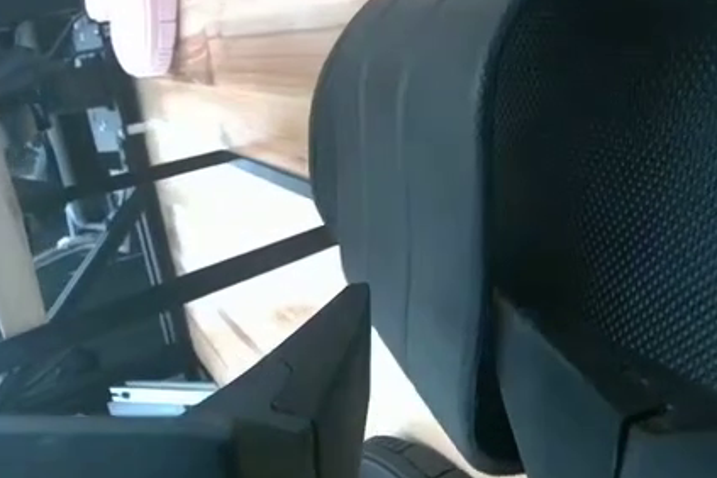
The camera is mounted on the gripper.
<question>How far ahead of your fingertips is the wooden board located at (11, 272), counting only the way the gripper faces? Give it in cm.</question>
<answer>6.0</answer>
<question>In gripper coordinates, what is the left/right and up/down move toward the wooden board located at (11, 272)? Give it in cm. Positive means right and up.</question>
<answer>(-12.8, -2.4)</answer>
